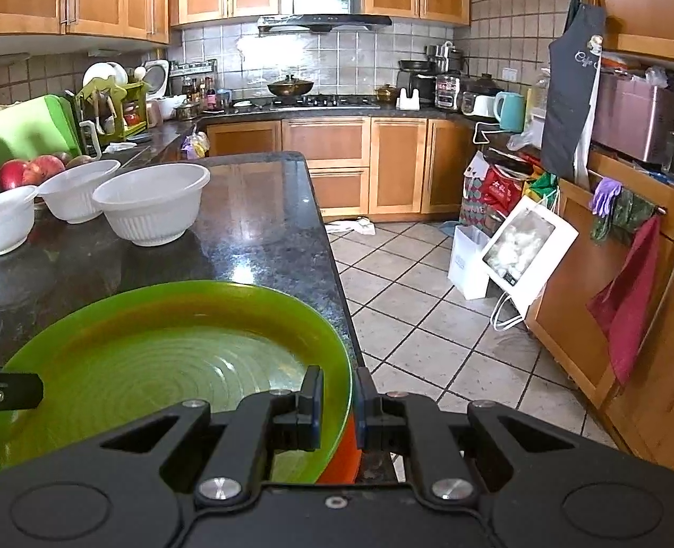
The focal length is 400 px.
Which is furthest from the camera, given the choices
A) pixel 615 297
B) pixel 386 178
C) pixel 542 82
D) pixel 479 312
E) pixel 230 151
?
pixel 386 178

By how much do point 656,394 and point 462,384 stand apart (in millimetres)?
834

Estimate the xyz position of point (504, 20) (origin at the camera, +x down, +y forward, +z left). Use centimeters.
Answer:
(-171.6, 209.0, -112.4)

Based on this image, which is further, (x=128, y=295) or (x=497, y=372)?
(x=497, y=372)

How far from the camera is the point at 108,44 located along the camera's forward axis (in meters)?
1.649

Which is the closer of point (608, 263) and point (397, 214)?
point (608, 263)

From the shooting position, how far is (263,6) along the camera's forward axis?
2.329 m

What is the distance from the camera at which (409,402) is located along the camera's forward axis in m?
0.092

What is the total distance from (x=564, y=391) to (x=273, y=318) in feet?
5.716

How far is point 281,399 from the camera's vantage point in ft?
0.313

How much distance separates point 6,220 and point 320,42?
3.072 m

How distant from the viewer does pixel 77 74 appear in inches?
64.58

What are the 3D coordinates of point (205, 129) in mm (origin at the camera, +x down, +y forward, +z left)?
(-986, 2466, 895)

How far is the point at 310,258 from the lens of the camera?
36.0 centimetres

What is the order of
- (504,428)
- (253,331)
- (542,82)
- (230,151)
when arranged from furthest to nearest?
1. (230,151)
2. (542,82)
3. (253,331)
4. (504,428)

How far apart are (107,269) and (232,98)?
3.021 metres

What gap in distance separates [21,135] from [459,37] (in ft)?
10.541

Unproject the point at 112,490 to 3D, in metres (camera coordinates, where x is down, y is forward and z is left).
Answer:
(0.035, 0.049, 0.036)

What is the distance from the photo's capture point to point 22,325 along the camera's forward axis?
0.261 m

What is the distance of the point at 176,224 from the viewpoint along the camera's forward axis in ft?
1.215

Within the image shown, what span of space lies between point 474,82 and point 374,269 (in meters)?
1.413

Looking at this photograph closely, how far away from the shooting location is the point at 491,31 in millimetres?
2276

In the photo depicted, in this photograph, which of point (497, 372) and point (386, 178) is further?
point (386, 178)
